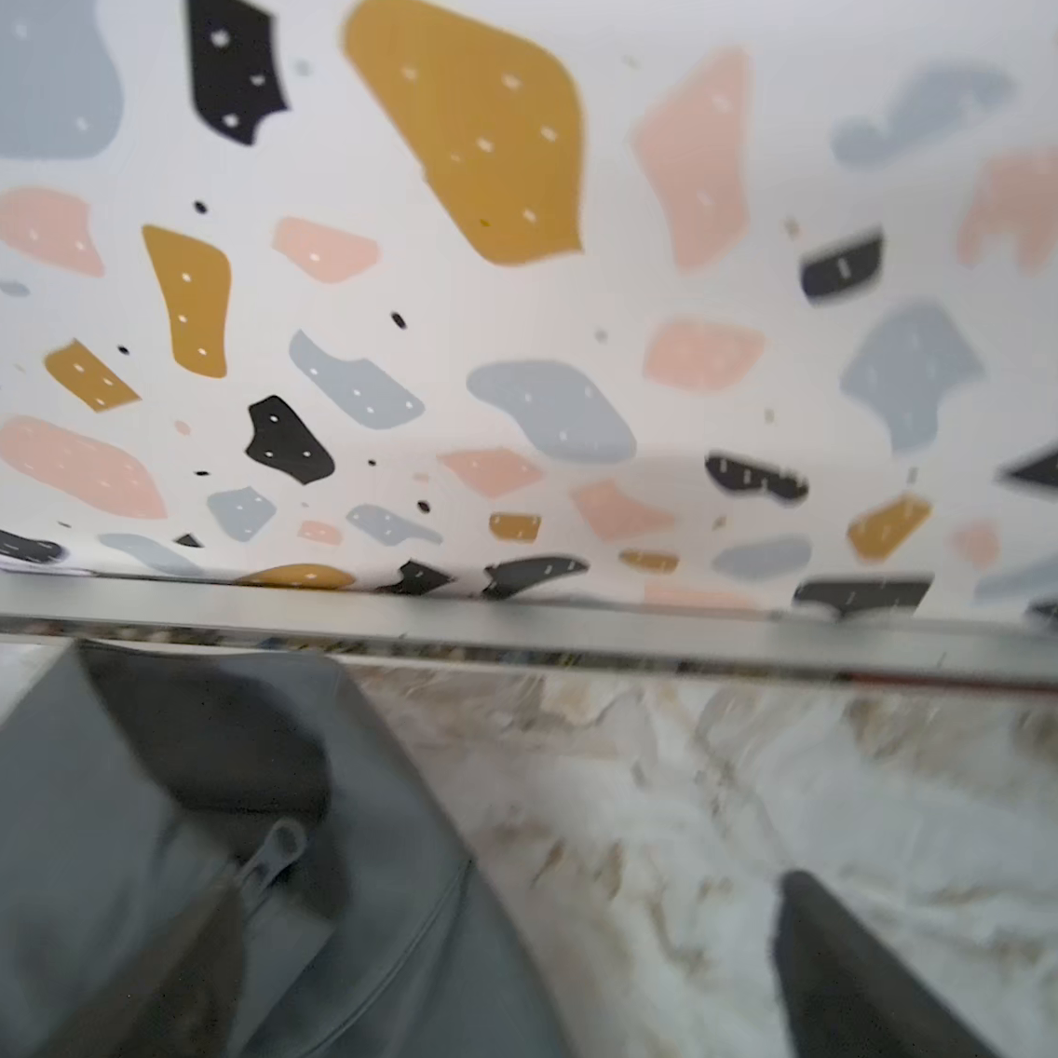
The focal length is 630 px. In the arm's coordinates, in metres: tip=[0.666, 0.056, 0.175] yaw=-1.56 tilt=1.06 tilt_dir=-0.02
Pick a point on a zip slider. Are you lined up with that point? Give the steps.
Zip slider: pixel (279, 850)
Spot straight below the gripper: (484, 951)
Gap right in the picture ≈ -0.061 m
Gap up in the picture ≈ 0.024 m
Picture right, in the arm's axes = (cos(yaw), sin(yaw)) = (cos(-1.56), sin(-1.56)) = (0.011, -1.000)
Picture up, in the arm's axes = (-sin(yaw), cos(yaw)) = (1.000, 0.011)
Move = gap right · picture right + gap up · picture up = -0.061 · (0.011, -1.000) + 0.024 · (1.000, 0.011) = (0.023, 0.061) m
Target = tip + move = (0.666, 0.056) + (0.023, 0.061) = (0.689, 0.117) m
Distance to move = √(0.023² + 0.061²) = 0.065 m
Lined up (within 0.02 m)? 0.065 ≥ 0.02, so no
